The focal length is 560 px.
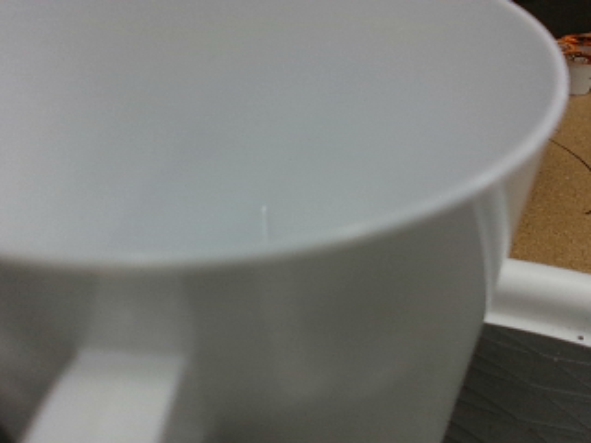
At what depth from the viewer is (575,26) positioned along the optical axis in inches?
36.15

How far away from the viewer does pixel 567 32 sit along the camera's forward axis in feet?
3.005

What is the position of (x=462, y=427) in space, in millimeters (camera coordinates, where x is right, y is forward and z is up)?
(33, 120, -44)

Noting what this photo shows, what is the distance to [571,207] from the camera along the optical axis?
50.9 centimetres

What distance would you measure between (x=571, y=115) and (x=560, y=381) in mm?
623

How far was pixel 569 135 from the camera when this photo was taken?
628 millimetres

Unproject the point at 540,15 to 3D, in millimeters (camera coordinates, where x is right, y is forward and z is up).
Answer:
(364, 882, 318)

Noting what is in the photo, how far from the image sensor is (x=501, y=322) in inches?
5.64

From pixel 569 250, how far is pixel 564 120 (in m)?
0.262

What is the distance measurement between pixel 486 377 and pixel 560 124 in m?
0.597

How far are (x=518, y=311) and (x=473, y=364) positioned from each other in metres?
0.020

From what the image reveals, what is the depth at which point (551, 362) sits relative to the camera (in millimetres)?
133

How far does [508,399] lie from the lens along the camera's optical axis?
0.125 metres

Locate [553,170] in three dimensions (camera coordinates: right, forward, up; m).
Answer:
(0.246, 0.564, 0.050)

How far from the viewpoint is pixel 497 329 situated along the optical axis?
142 millimetres

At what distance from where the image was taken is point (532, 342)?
5.43 inches
